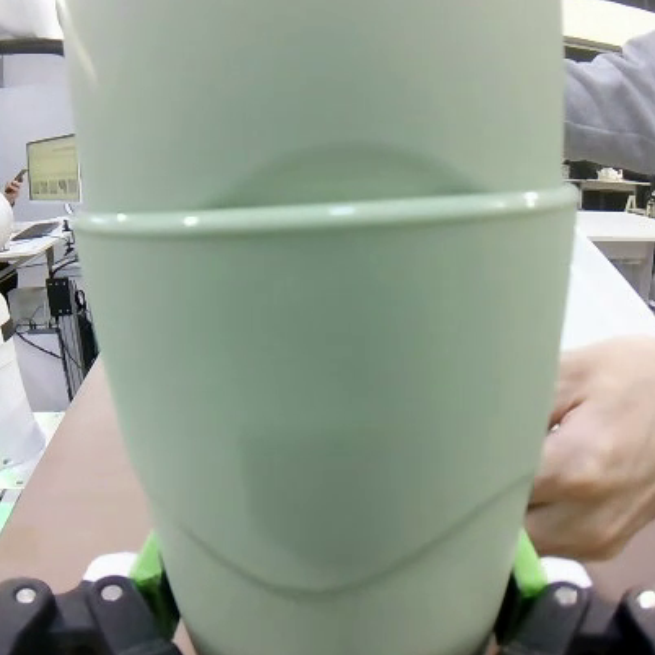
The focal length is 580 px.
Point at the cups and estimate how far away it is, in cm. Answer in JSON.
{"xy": [323, 321], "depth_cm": 5.7}
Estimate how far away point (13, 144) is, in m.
5.45
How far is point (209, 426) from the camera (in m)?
0.07
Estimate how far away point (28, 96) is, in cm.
526.9
